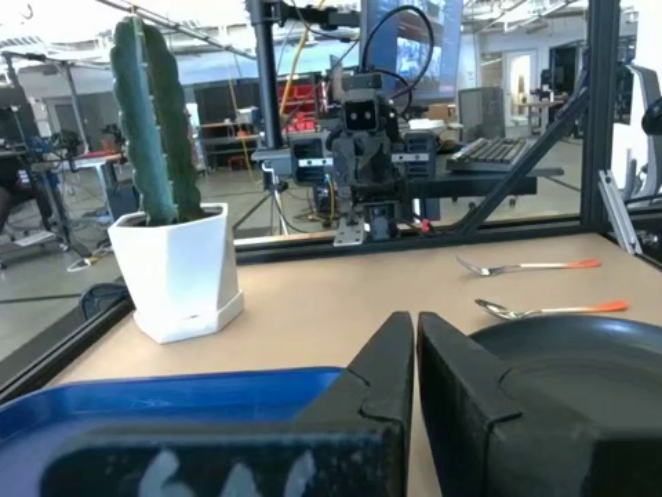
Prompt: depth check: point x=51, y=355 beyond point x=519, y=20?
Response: no

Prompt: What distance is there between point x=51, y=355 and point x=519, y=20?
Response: About 510.9 centimeters.

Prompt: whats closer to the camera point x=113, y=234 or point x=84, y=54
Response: It looks like point x=113, y=234 is nearer.

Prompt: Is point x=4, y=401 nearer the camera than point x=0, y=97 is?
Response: yes

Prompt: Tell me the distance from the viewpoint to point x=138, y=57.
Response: Estimated at 48.6 centimeters.

